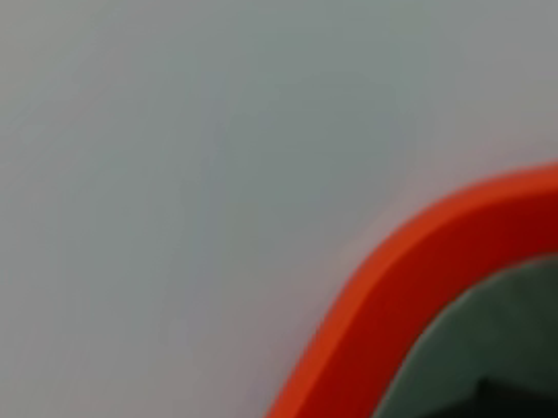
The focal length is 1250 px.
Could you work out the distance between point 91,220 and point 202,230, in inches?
1.1
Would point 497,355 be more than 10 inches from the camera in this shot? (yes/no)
yes
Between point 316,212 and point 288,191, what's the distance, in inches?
0.4
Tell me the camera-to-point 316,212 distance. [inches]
12.8
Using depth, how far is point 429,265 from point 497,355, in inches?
1.4
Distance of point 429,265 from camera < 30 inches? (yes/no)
yes
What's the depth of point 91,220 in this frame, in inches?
11.8
